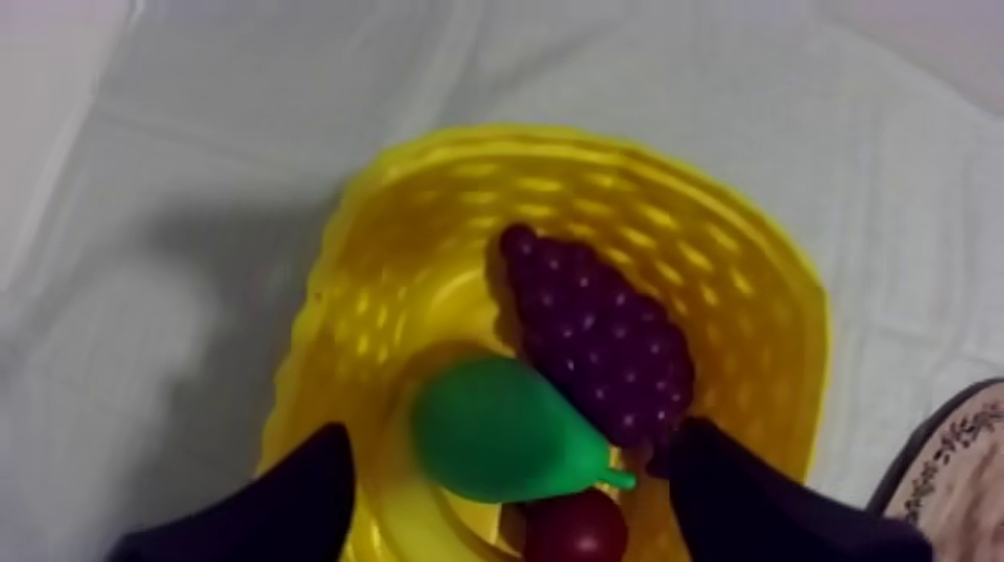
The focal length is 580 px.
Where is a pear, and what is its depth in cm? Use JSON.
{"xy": [501, 434], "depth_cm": 23.3}
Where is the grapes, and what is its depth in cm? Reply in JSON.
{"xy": [598, 337], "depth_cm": 25.1}
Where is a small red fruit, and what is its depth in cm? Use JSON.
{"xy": [575, 525], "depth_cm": 23.7}
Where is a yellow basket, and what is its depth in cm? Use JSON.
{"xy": [747, 268], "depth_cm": 22.9}
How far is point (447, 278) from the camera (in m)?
0.291
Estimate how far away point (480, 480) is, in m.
0.234
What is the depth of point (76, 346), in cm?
28.8
